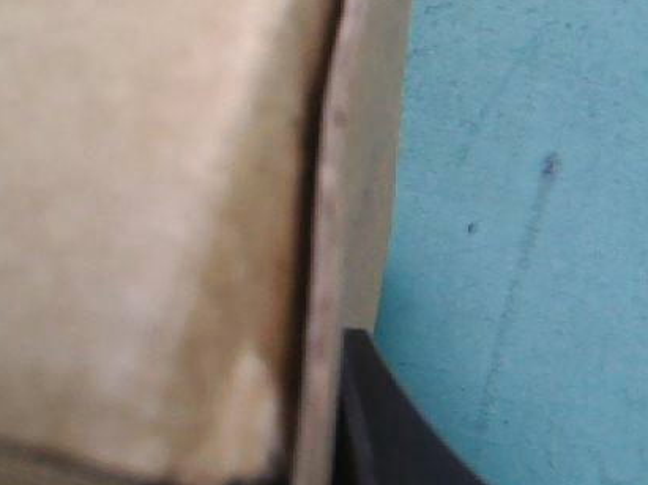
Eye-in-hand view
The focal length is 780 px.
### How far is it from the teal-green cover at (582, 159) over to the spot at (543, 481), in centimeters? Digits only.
11.5

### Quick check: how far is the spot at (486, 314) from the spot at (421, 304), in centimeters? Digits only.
2.3

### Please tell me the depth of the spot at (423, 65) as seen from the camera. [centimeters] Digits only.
30.7

